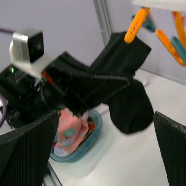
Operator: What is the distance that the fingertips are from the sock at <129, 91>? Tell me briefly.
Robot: From the fingertips, the distance to the sock at <129, 91> comes to 104 millimetres.
